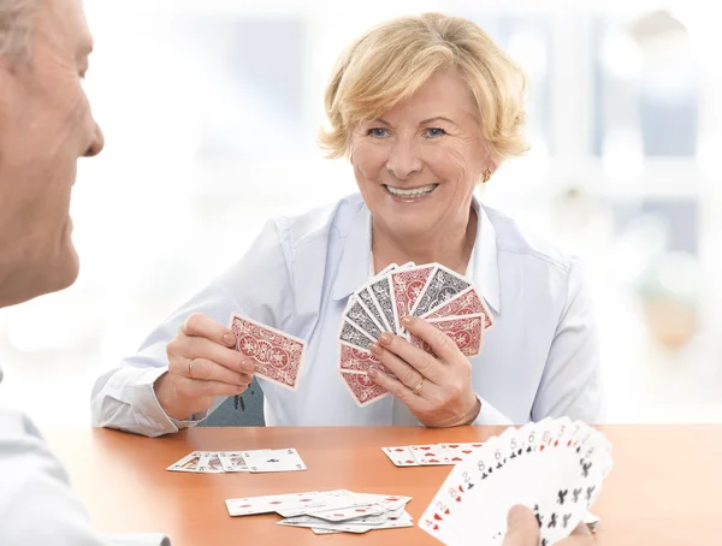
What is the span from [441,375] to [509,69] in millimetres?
949

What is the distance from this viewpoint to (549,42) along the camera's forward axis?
610 cm

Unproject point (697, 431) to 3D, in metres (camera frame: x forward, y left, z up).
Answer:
(2.42, -0.80, -0.38)

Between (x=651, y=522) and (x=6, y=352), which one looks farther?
(x=6, y=352)

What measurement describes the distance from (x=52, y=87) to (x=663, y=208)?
555 cm

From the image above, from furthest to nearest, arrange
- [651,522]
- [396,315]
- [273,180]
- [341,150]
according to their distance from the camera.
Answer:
[273,180]
[341,150]
[396,315]
[651,522]

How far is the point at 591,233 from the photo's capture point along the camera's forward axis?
20.2 feet

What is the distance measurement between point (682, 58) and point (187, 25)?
3027 millimetres

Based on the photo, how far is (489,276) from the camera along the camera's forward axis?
2.76 m

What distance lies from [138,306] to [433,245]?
3.67 meters

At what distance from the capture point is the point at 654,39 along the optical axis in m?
6.23

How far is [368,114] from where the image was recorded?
8.68ft

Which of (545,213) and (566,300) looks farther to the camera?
(545,213)

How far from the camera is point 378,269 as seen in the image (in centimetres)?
282

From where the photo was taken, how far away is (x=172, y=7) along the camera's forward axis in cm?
603

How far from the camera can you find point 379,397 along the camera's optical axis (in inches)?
96.3

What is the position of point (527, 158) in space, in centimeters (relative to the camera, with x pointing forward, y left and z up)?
(617, -101, 70)

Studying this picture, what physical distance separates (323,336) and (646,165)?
4018 millimetres

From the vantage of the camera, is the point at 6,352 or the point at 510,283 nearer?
the point at 510,283

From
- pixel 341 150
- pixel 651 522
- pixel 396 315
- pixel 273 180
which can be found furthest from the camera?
pixel 273 180

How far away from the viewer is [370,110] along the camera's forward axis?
2.64 m

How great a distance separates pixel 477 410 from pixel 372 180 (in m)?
0.68

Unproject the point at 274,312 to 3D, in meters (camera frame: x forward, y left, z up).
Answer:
(2.77, 0.23, -0.11)
